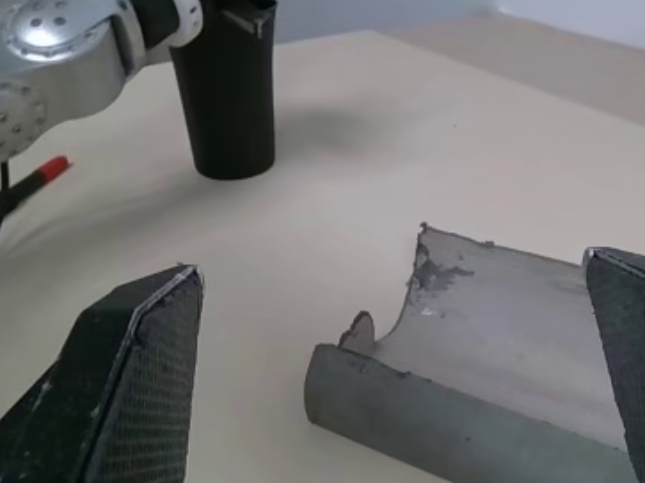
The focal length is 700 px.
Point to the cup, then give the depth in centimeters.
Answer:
[224,86], 45.9 centimeters

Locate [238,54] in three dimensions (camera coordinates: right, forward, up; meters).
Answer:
(-0.053, 0.450, 0.120)

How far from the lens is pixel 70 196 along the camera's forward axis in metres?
0.48

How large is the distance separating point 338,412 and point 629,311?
199 millimetres

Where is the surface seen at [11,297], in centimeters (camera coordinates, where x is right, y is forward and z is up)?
(-16.7, 37.7, -3.0)

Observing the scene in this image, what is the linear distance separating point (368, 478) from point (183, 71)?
30.0 centimetres

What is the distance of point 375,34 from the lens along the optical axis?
0.86m

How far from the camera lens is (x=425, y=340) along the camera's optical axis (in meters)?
0.33

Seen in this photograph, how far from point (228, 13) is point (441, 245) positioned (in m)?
0.20

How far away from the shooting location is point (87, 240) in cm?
42.7

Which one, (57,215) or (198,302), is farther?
(57,215)

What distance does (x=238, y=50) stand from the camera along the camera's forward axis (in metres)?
0.45

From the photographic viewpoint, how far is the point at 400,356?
32.0cm

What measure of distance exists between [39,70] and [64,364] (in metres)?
0.31

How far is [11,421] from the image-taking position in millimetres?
64

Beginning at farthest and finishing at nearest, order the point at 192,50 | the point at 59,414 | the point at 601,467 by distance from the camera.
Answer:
the point at 192,50
the point at 601,467
the point at 59,414

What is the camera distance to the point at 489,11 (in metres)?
0.93

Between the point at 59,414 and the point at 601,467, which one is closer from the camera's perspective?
the point at 59,414
